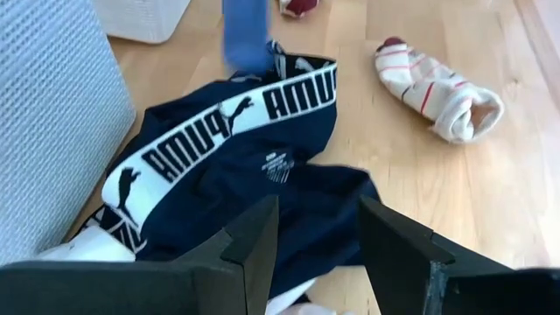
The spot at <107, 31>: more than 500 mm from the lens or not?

No.

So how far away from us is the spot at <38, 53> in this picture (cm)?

15.5

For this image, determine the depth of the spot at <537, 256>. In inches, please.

8.0

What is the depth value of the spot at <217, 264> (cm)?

5.8

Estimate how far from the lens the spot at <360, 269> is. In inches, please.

8.1

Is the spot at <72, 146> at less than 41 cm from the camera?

Yes.

